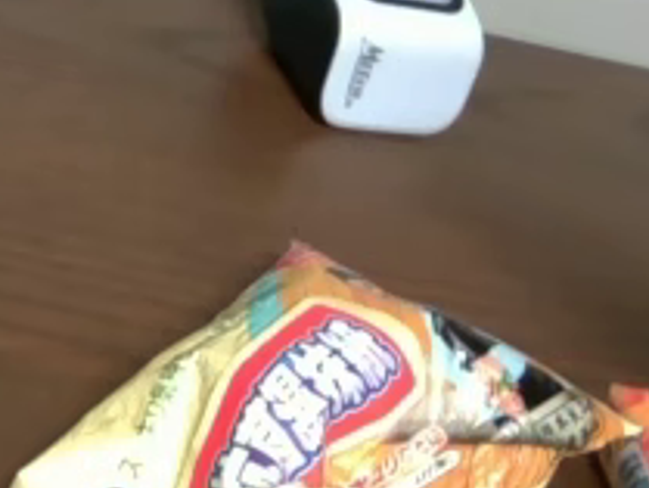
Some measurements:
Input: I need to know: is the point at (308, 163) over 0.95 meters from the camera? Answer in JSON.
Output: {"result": false}
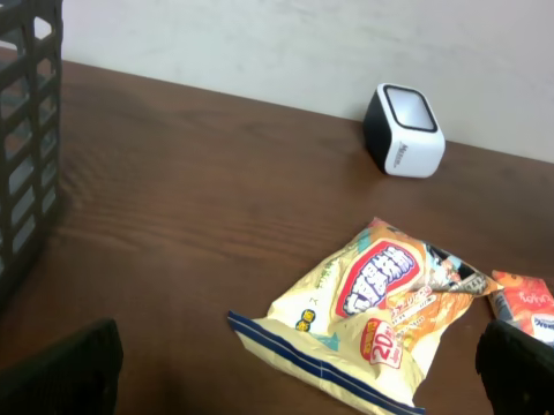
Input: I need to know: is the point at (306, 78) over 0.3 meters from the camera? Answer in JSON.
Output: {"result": true}
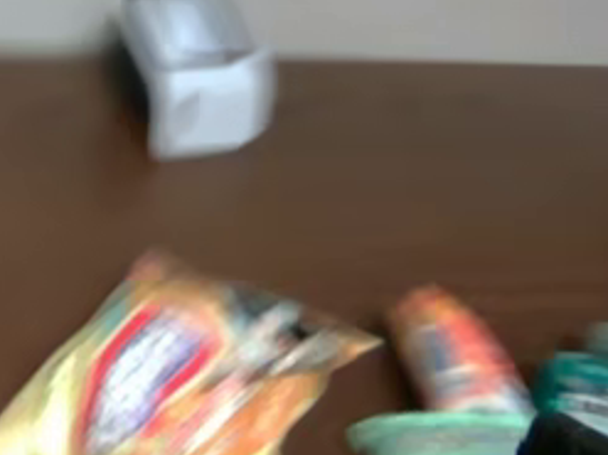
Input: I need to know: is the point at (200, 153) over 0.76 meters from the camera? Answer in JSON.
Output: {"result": false}
